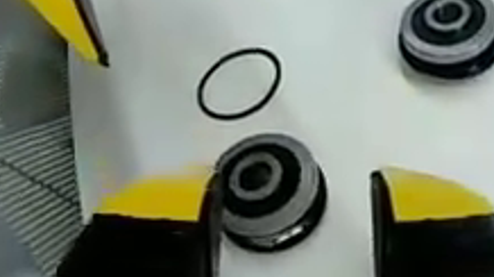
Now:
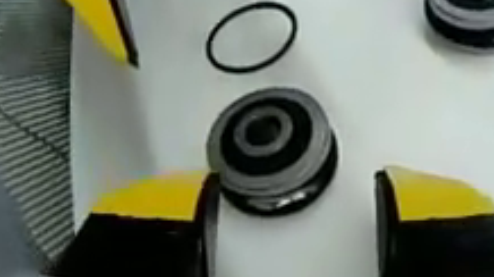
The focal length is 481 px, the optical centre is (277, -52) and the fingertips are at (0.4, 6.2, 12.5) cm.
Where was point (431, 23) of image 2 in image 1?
[406, 59]
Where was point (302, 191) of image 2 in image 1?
[296, 227]
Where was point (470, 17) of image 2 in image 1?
[441, 52]
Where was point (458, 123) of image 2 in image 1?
[437, 151]
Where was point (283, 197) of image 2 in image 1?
[279, 235]
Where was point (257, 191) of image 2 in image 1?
[253, 232]
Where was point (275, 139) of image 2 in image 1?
[266, 183]
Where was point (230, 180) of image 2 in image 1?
[229, 220]
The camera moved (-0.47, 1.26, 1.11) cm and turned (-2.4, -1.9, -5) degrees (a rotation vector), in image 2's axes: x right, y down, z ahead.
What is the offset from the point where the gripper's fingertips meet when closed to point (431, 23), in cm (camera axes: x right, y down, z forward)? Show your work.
Match in image 1: (406, 59)
Lens distortion: too large to triangulate
Depth ≈ 18.0 cm
Right of the camera ≈ 6.0 cm
Down from the camera ≈ 3.0 cm
Offset = (right, down, depth) - fingertips = (6.0, 3.0, 18.0) - (0.4, 6.2, 12.5) = (5.6, -3.2, 5.5) cm
Between the fingers? no
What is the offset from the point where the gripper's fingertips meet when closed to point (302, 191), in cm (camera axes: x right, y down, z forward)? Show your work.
Match in image 1: (296, 227)
Lens distortion: too large to triangulate
Depth ≈ 13.4 cm
Right of the camera ≈ 0.8 cm
Down from the camera ≈ 7.5 cm
Offset = (right, down, depth) - fingertips = (0.8, 7.5, 13.4) - (0.4, 6.2, 12.5) = (0.4, 1.3, 0.9) cm
Between the fingers? maybe
